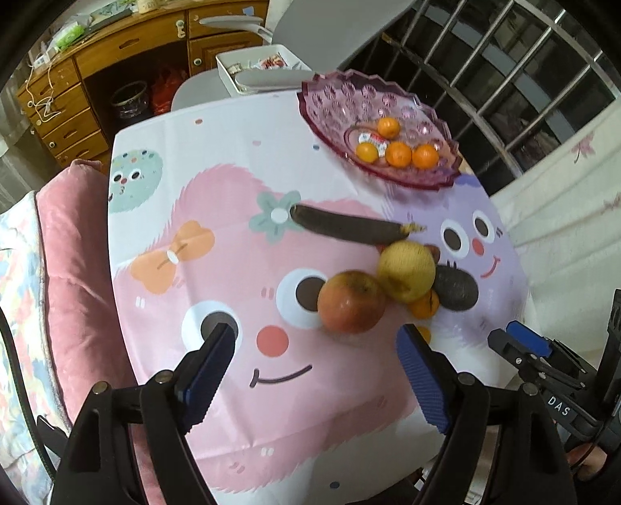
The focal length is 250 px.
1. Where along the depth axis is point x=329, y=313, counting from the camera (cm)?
23.4
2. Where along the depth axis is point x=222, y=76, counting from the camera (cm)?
62.1
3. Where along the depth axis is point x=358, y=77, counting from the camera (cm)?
36.9
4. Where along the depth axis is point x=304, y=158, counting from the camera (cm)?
34.7
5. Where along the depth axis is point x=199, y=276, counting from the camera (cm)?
25.9
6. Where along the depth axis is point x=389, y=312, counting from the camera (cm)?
29.0
